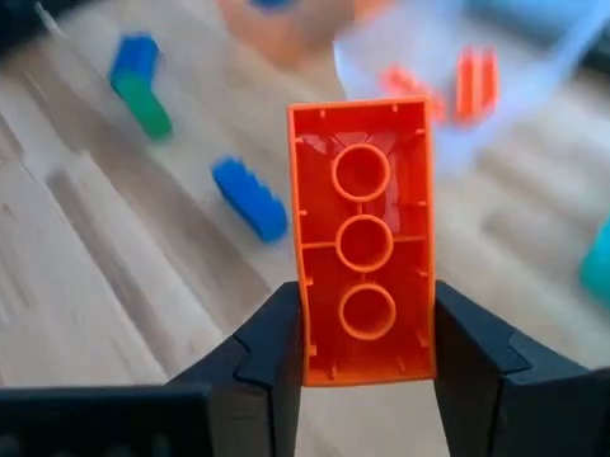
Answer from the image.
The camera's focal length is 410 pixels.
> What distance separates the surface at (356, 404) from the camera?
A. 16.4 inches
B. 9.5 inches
B
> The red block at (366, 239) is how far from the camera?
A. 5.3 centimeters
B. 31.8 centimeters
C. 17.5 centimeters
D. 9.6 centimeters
D
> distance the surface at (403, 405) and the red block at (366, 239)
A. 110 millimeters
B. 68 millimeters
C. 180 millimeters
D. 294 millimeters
C
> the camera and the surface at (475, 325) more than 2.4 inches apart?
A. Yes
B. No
A
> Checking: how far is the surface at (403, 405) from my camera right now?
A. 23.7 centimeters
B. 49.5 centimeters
A
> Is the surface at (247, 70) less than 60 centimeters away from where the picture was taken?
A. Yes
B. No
A
